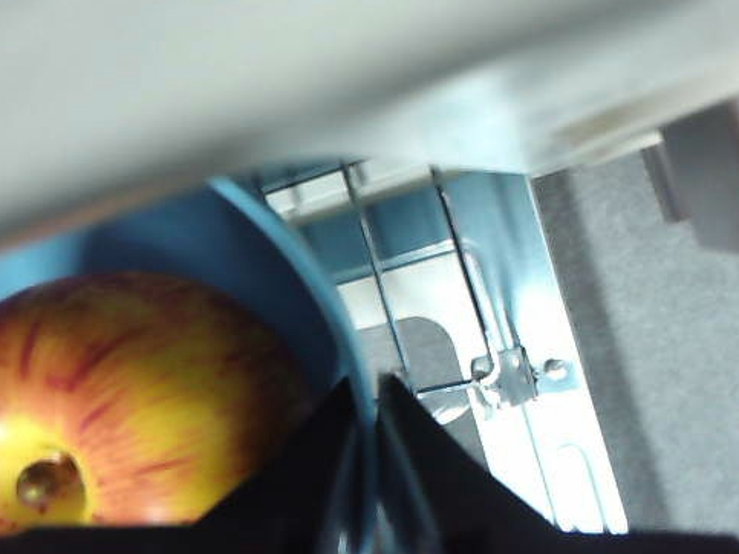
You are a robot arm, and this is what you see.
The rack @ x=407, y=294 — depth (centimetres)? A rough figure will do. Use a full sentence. The rack @ x=407, y=294 is at a depth of 20 centimetres.
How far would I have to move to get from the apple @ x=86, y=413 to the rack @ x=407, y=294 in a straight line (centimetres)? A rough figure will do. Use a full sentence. Taking depth into account, the apple @ x=86, y=413 and the rack @ x=407, y=294 are 11 centimetres apart.
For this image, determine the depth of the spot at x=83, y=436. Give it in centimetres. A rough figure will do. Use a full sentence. From the viewpoint of this photo, the spot at x=83, y=436 is 11 centimetres away.
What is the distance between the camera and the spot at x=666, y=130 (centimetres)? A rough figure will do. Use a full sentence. Measured from the camera, the spot at x=666, y=130 is 7 centimetres away.
